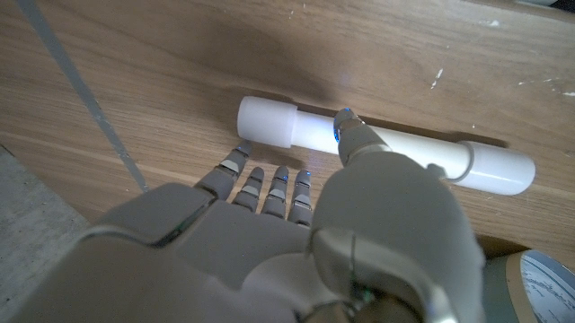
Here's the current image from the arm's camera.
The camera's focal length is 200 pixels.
- Is the surface at column 333, row 112 less than 42cm out from the lens?
A. Yes
B. No
- A
- the surface at column 412, row 48 vs the surface at column 462, row 112, which is further away
A. the surface at column 412, row 48
B. the surface at column 462, row 112
- B
- How far apart, point to point, are the surface at column 236, row 32 and the surface at column 333, row 112?
A. 9.2cm
B. 17.7cm
- A
- How far does the surface at column 71, row 36 lie from the point of view of this shot?
A. 34.2cm
B. 16.4cm
- B
- How far is it from the surface at column 71, row 36 over to the surface at column 462, row 112?
A. 16.2cm
B. 31.6cm
C. 4.2cm
D. 8.3cm
- B
- how about the surface at column 419, row 153, is it farther than 30cm from the camera
A. No
B. Yes
- A
